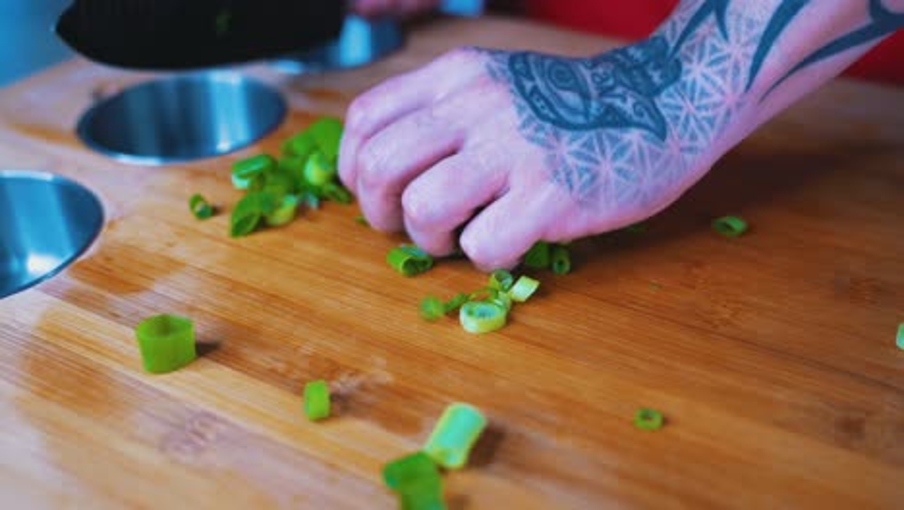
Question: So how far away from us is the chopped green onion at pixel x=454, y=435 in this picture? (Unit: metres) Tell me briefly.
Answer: The camera is 0.439 m from the chopped green onion at pixel x=454, y=435.

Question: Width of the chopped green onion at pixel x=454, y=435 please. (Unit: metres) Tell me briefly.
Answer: About 0.012 m across.

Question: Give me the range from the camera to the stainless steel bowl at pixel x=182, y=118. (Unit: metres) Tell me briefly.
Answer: Depth: 0.696 m.

